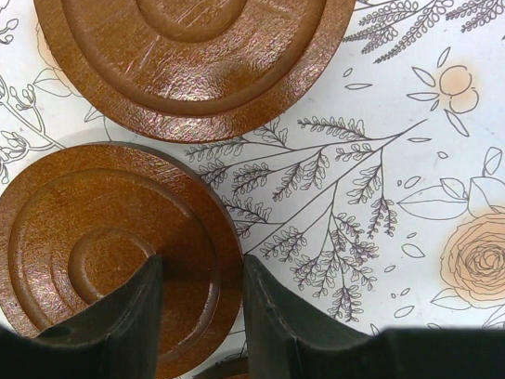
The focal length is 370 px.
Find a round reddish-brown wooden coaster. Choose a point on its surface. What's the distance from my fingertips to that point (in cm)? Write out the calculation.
Where the fingertips would meet: at (204, 263), depth ≈ 14.9 cm
Round reddish-brown wooden coaster: at (180, 64), depth ≈ 12.9 cm
Ahead = object depth - fingertip depth = 12.9 - 14.9 = -2.0 cm
Right of the fingertips ≈ -0.8 cm
Down from the fingertips ≈ -7.3 cm
Total distance = sqrt(ahead^2 + right^2 + down^2) = sqrt((-2.0)^2 + (-0.8)^2 + (-7.3)^2) = 7.6 cm
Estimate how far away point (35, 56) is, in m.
0.141
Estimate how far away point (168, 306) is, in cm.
15.5
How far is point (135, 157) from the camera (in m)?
0.137
